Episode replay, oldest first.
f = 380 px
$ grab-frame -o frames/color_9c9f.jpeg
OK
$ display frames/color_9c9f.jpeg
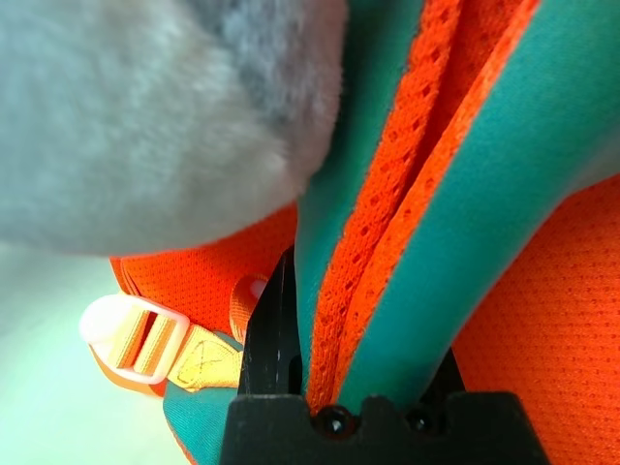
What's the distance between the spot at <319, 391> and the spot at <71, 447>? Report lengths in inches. 7.1 inches
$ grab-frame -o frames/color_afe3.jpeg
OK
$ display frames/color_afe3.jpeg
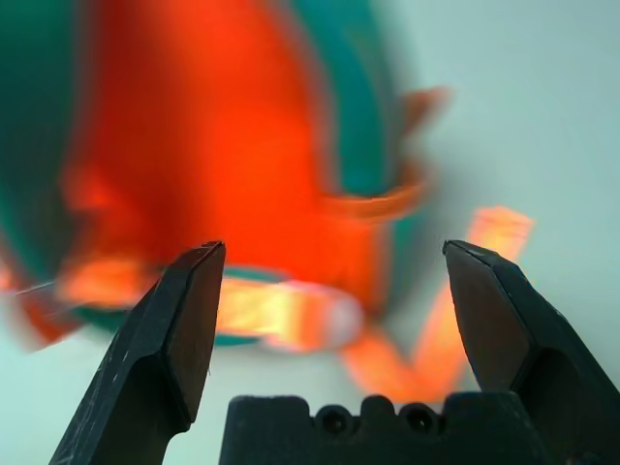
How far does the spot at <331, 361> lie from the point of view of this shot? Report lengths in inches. 9.4 inches
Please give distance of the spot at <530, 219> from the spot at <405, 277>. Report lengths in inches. 4.0 inches
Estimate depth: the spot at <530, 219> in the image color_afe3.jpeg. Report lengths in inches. 10.6 inches
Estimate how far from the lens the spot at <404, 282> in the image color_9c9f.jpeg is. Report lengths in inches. 2.5 inches
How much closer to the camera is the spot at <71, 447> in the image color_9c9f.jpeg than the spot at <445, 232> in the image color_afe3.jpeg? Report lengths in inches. 3.4 inches
